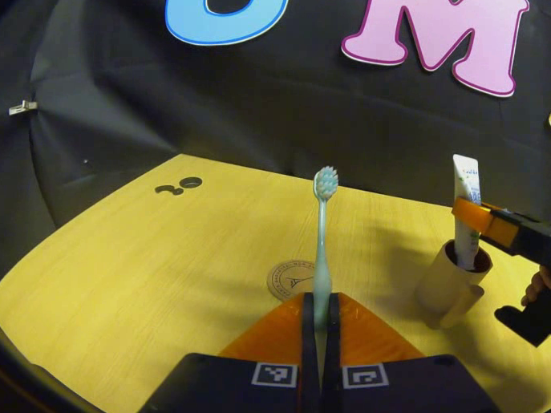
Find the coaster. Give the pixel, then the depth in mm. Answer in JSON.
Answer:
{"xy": [291, 279], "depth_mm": 353}

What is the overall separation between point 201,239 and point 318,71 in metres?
0.40

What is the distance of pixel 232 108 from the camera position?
1.731 ft

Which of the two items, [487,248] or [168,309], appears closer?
[168,309]

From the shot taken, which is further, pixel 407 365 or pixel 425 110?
pixel 425 110

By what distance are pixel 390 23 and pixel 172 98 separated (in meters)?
0.51

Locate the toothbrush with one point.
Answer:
[322,244]

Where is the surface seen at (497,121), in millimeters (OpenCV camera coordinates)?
(448, -194, 352)

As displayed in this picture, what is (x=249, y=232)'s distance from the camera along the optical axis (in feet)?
1.43

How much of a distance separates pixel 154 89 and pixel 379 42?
1.692 feet

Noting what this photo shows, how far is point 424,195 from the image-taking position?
540 mm

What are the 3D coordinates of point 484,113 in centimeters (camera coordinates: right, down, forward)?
(40.8, -20.8, 35.4)

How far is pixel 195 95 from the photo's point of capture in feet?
1.71

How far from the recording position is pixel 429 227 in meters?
0.47

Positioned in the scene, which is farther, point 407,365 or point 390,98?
point 390,98

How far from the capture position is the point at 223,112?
543mm

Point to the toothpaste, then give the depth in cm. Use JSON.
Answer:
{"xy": [466, 179], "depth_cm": 22.1}

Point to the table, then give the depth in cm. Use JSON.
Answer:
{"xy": [147, 267], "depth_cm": 34.1}

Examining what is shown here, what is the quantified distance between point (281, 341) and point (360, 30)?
490 millimetres

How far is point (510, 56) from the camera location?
0.25 m

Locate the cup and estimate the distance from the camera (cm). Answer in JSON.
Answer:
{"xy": [450, 283], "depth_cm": 24.8}

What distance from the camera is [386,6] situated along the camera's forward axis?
0.915 feet
